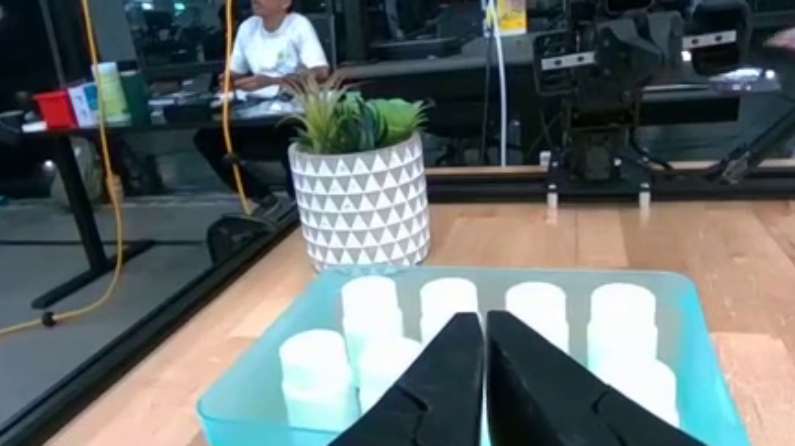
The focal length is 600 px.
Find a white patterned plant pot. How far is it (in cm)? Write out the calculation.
Location: (362, 188)
Edge pixels: (300, 210), (426, 198)
Apparent size = √((426 − 300)² + (210 − 198)²) = 127 px
Actual size ≈ 12.1 cm
Depth = focal length × actual size / apparent size = 600 × 12.1 / 127 = 57.2 cm
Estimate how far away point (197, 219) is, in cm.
346.2
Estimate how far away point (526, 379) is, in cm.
7.8
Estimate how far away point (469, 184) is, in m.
0.782
